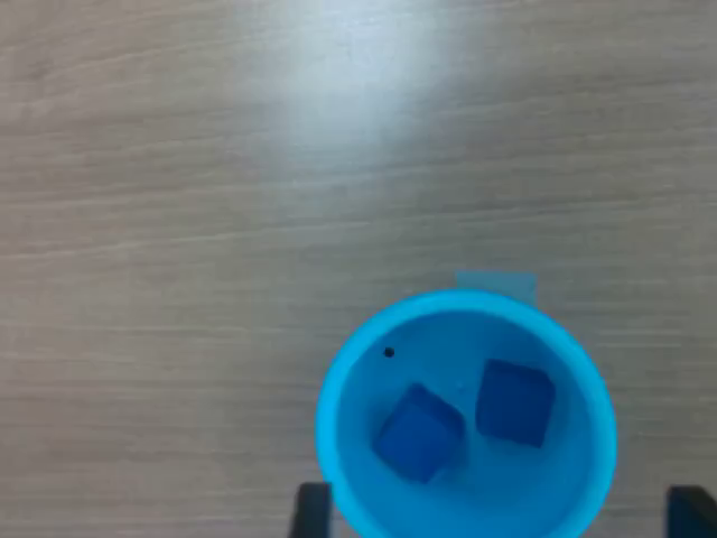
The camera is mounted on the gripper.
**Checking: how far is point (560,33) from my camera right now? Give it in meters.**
0.28

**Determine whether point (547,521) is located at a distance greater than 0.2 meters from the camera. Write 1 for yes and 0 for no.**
1

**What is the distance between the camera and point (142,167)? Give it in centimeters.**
31

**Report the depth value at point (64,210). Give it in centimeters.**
32

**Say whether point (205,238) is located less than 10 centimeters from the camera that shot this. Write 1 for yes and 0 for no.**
0

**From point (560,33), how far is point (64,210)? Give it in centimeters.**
23

